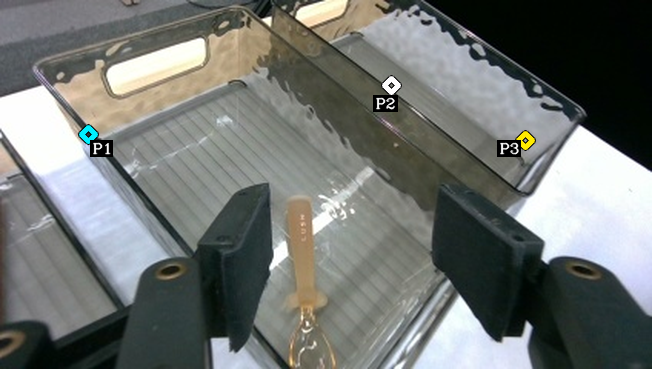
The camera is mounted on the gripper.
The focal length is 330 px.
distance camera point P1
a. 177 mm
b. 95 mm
a. 177 mm
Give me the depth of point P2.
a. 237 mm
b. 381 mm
b. 381 mm
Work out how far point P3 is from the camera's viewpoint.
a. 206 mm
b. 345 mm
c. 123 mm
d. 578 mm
b. 345 mm
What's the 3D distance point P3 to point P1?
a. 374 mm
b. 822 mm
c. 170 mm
a. 374 mm
